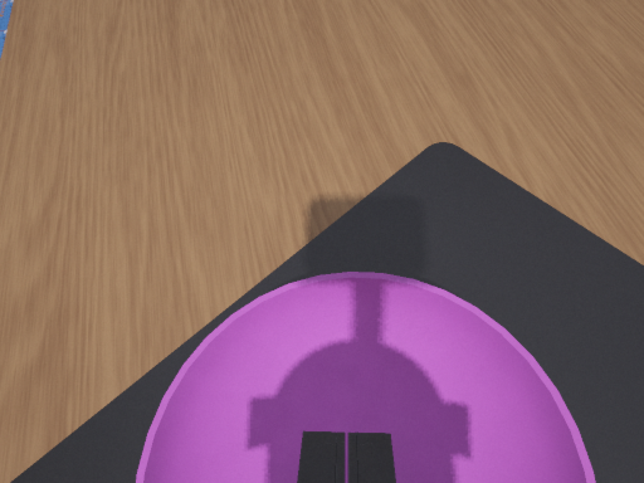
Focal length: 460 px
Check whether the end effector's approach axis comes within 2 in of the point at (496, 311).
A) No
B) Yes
A)
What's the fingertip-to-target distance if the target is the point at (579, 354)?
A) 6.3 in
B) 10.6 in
A)
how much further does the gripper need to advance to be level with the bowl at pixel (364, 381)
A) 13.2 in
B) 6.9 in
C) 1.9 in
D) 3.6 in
D)
